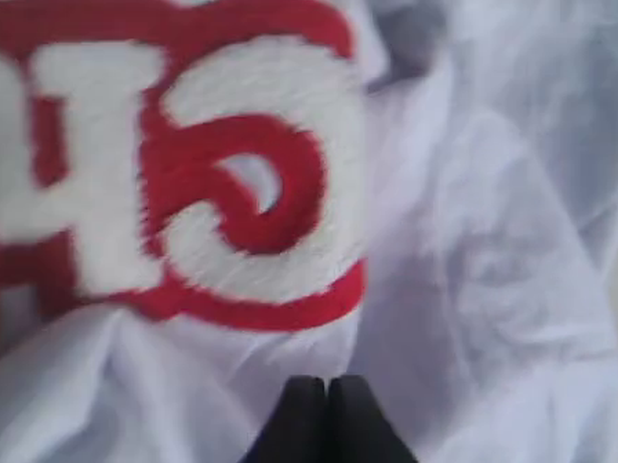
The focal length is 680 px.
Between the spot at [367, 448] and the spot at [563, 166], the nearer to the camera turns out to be the spot at [367, 448].
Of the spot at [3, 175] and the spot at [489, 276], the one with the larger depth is the spot at [489, 276].
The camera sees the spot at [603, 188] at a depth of 23.2 centimetres.
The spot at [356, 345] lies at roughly 20.7 centimetres from the camera.
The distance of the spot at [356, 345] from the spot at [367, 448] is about 11.7 centimetres.
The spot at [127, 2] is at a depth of 18.5 centimetres.
